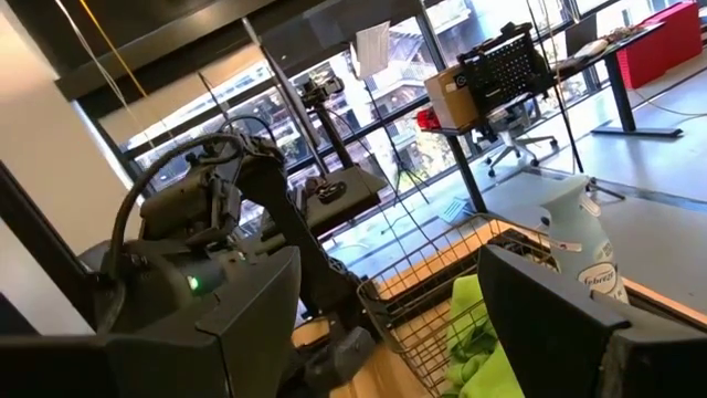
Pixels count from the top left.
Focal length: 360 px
1. How much further along its pointing direction must the tool tip go to reach the level of the towel at (479, 372)? Report lengths in inches.
9.6 inches
2. Where is the towel at (479, 372) left-right relative to the gripper fingers, and how far? Report lengths in inches.
right by 5.4 inches
